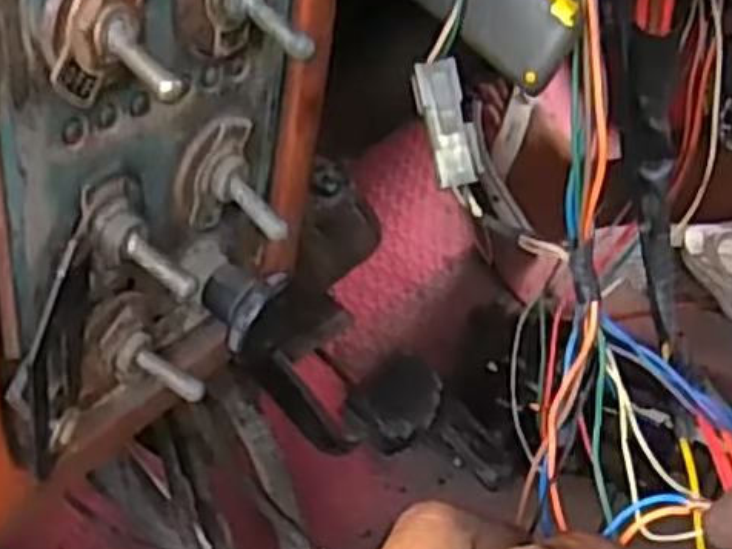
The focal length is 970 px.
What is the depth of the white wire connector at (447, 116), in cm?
27.6
